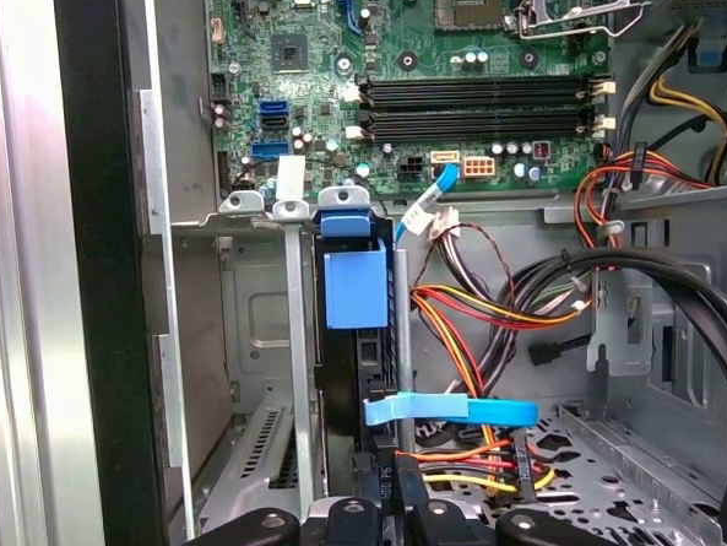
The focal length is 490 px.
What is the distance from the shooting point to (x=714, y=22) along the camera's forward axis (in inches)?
11.40

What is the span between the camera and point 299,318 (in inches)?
6.54

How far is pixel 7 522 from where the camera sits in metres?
0.319

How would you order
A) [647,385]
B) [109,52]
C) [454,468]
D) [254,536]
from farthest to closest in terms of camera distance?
1. [647,385]
2. [454,468]
3. [109,52]
4. [254,536]

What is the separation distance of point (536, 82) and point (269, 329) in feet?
0.741

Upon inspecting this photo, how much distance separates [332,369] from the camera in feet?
0.552

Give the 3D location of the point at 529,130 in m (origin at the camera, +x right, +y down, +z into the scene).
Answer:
(0.100, -0.086, 0.297)

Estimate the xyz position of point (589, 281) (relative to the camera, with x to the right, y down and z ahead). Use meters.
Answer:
(0.135, 0.005, 0.290)

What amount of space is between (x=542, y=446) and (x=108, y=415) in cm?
23.1

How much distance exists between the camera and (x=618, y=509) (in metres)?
0.210

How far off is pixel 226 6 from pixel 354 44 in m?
0.080

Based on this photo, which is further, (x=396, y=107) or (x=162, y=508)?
(x=396, y=107)

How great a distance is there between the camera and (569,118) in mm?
297

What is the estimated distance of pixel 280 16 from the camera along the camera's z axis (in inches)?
11.53

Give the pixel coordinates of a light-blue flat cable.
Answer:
(451,410)

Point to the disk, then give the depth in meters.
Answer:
[356,281], 0.163 meters

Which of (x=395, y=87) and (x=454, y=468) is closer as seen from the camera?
(x=454, y=468)

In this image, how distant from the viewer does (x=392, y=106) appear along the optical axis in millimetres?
291

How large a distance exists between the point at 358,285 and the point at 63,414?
0.270 metres
